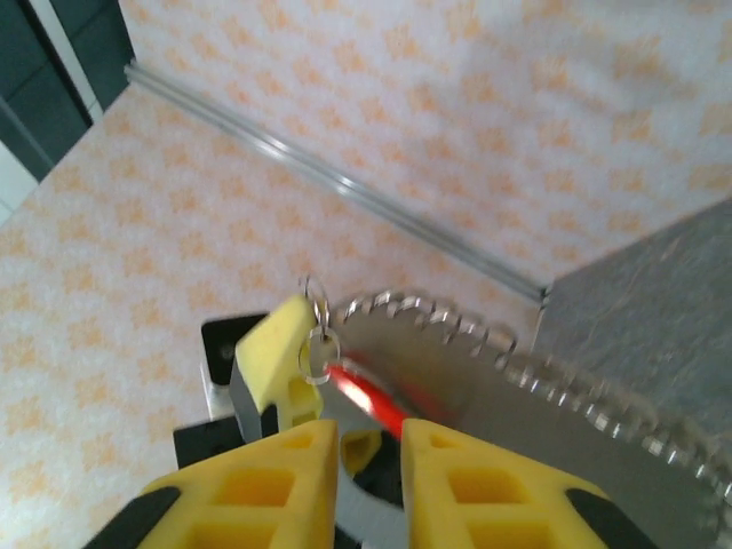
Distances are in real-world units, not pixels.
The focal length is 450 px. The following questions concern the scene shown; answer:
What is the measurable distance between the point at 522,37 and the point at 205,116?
0.625 m

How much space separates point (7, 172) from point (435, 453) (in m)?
2.830

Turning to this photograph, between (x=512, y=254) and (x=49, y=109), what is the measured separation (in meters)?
2.933

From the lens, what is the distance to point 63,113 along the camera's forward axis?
266.6cm

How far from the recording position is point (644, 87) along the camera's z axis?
0.508 m

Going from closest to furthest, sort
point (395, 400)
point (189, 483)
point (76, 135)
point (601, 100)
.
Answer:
1. point (189, 483)
2. point (395, 400)
3. point (601, 100)
4. point (76, 135)

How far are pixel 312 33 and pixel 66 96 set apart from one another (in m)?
2.773

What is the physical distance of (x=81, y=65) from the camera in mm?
2225

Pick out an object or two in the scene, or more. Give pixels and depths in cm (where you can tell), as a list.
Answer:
- small ring [318,350]
- key [368,396]: 14.7 cm

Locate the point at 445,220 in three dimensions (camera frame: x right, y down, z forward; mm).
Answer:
(151, -102, 905)

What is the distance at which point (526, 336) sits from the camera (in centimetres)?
93.5

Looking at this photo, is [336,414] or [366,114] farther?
[366,114]

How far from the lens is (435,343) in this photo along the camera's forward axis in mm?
149

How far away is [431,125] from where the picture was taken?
0.698 metres

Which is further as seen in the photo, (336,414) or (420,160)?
(420,160)

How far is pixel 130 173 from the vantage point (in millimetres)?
827

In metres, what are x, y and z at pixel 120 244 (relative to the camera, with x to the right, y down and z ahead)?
(-0.441, -0.047, 0.784)

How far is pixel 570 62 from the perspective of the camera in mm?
520
